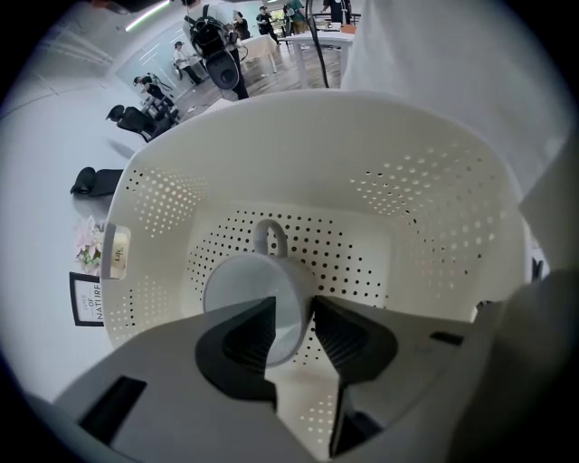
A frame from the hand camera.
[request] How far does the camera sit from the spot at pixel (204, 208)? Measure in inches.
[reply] 8.5 inches
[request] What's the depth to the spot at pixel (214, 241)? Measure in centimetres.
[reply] 20.3 centimetres
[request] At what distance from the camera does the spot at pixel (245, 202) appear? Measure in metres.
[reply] 0.197 metres
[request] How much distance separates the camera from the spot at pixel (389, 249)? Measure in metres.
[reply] 0.159 metres
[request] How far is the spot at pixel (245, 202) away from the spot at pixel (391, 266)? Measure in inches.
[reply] 8.8 inches
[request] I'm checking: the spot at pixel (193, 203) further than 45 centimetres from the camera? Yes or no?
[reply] no
